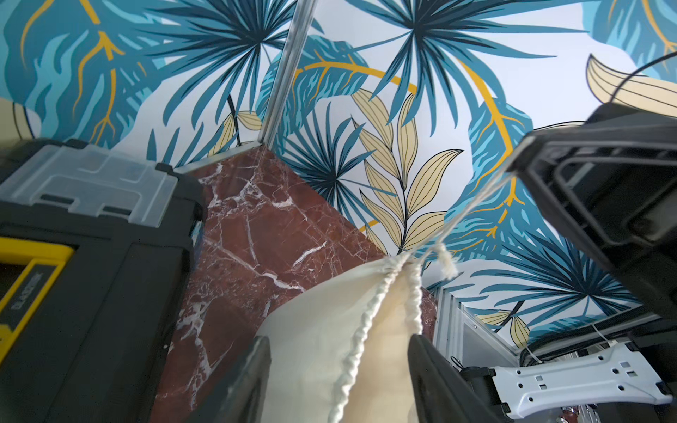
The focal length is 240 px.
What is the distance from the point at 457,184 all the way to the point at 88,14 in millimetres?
715

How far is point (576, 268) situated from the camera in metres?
0.567

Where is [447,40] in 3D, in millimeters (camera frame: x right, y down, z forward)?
(230, -334, 495)

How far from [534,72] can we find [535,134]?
0.508 meters

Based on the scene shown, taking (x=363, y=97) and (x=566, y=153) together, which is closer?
(x=566, y=153)

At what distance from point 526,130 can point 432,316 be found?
1.574ft

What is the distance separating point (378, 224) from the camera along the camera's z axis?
0.765 metres

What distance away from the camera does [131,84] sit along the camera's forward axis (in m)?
0.390

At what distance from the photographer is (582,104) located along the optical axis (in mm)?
443

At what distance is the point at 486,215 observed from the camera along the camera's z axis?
23.85 inches

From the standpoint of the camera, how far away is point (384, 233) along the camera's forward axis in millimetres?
770

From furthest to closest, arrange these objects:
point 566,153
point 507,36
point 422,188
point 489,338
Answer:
point 489,338 → point 422,188 → point 507,36 → point 566,153

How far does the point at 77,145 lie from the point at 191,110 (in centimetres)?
26.7

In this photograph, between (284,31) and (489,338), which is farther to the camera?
(489,338)

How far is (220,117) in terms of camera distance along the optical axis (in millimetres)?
600

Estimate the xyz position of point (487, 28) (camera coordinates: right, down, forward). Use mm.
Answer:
(290, -333, 460)

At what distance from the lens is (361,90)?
614mm
